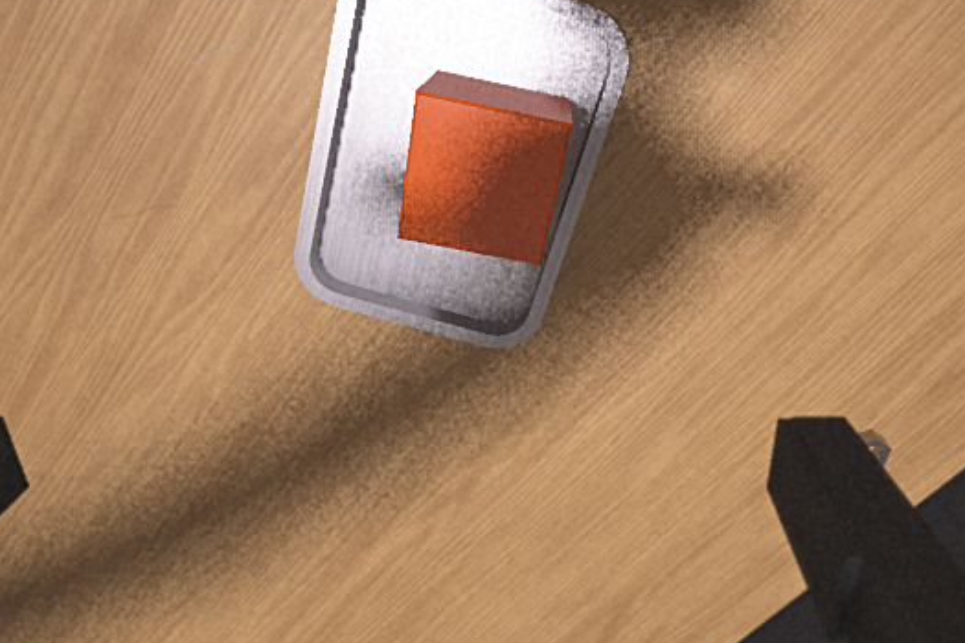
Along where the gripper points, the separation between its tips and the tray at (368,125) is 19.2 cm.
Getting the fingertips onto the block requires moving 0.0 cm right, 0.4 cm up and 14.3 cm forward.
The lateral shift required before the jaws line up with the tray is 4.8 cm left.
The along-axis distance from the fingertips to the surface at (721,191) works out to 19.6 cm.
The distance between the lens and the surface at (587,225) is 29.3 cm.
